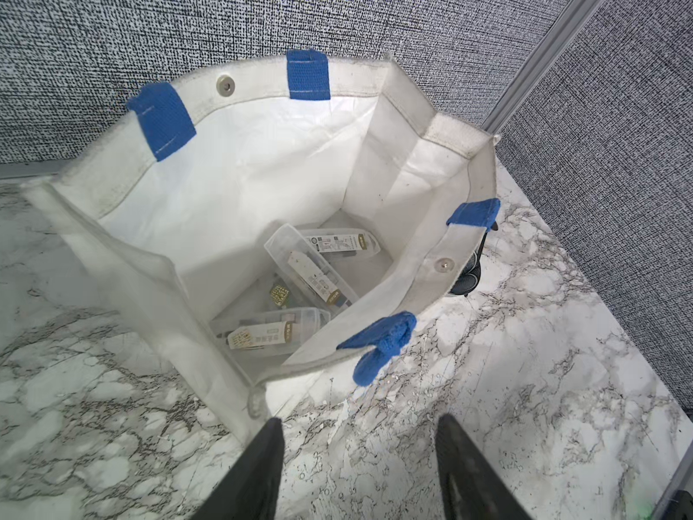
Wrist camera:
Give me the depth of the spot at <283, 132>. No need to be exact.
Close to 29 centimeters.
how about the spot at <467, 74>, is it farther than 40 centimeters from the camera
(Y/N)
Y
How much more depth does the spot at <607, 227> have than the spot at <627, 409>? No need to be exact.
14 centimeters, approximately.
